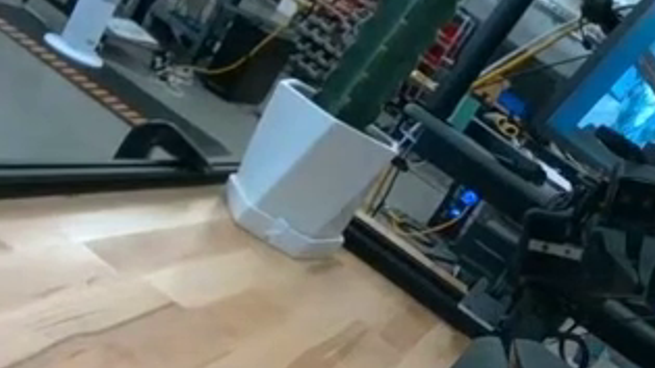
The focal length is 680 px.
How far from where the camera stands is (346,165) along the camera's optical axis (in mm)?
613

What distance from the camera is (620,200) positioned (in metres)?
0.540

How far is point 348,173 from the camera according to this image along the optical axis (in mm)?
616

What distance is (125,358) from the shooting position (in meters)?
0.338

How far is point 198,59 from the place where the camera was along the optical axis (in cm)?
388.2

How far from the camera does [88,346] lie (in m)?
0.334

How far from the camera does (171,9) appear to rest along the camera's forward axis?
3935 mm

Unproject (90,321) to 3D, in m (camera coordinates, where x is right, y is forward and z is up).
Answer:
(-0.115, 0.351, -0.069)

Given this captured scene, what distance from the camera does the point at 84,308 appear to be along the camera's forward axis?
35.8 centimetres

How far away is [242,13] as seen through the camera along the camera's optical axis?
3791mm
